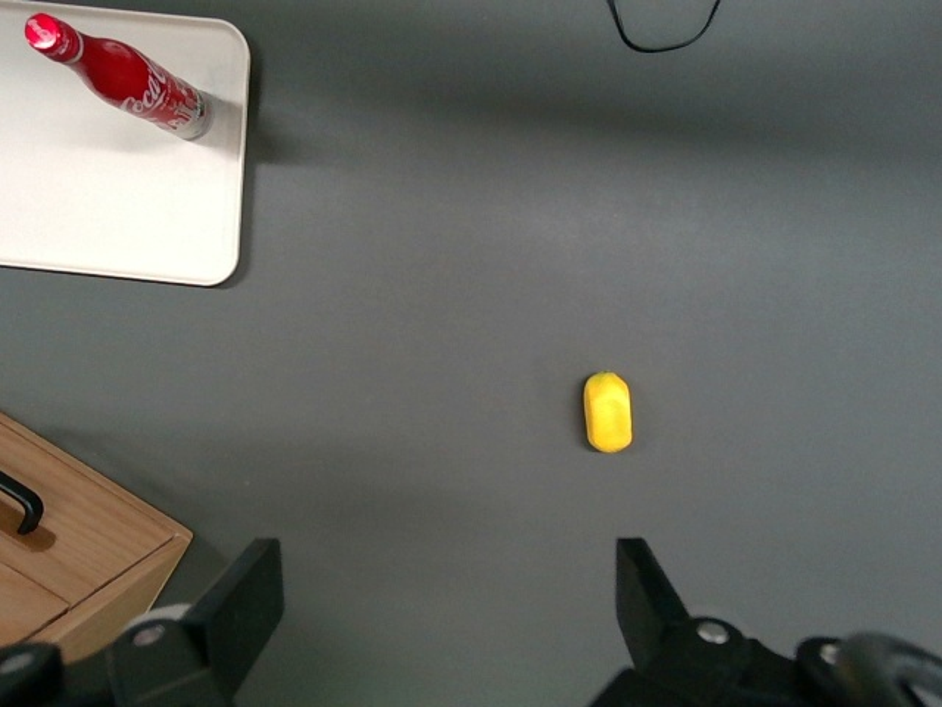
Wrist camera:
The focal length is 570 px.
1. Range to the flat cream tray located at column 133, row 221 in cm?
Close to 59.5 centimetres.
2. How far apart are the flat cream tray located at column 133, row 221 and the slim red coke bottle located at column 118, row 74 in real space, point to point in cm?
Somewhere around 18.6 centimetres.
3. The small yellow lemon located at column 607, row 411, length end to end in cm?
8.2 centimetres, roughly.
